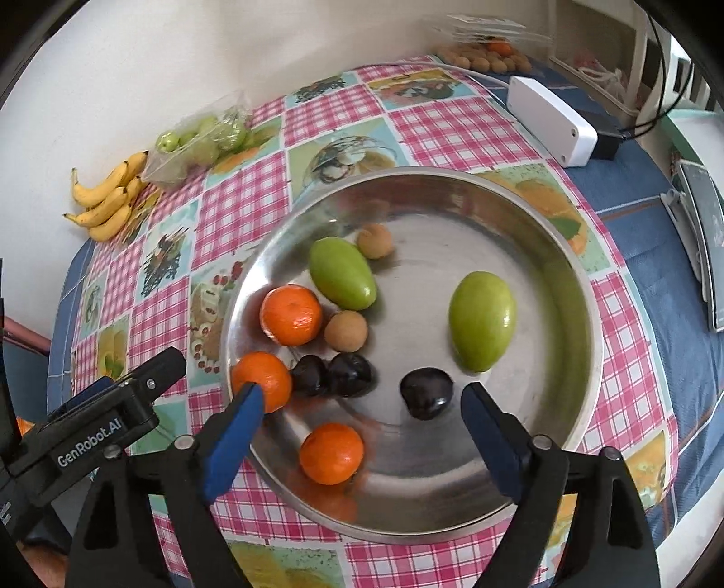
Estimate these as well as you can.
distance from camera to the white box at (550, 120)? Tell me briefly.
Somewhere near 168mm.
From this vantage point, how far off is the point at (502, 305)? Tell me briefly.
About 131mm from the camera.
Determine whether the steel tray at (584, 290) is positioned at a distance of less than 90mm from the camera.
nope
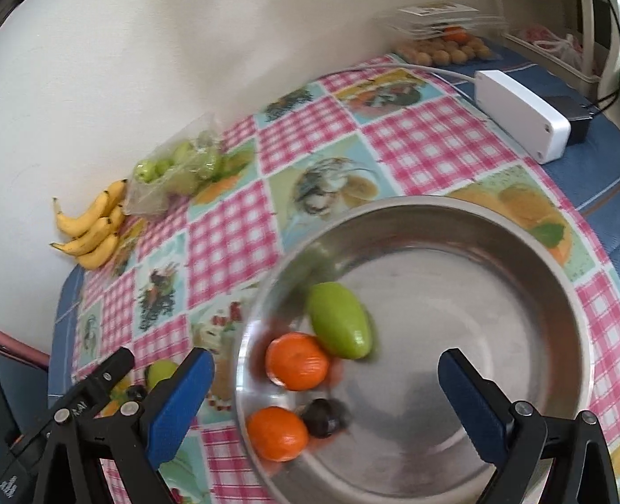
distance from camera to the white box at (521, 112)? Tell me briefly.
Somewhere near 171mm.
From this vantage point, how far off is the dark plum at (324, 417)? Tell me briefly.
About 149mm from the camera.
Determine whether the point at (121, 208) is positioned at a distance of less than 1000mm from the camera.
yep
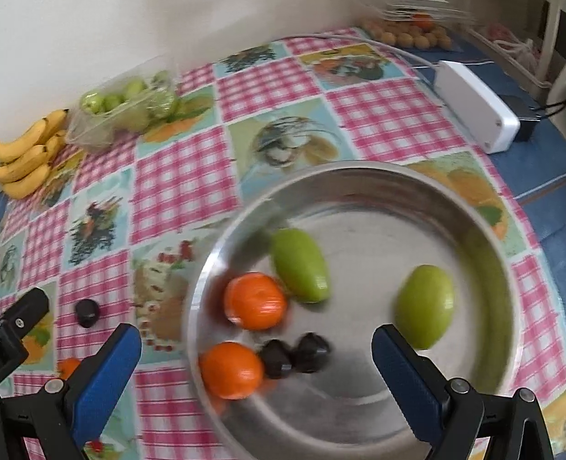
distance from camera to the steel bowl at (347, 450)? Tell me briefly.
Somewhere near 143mm.
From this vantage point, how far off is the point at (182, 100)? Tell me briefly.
About 373mm from the camera.
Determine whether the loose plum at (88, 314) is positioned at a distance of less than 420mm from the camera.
yep
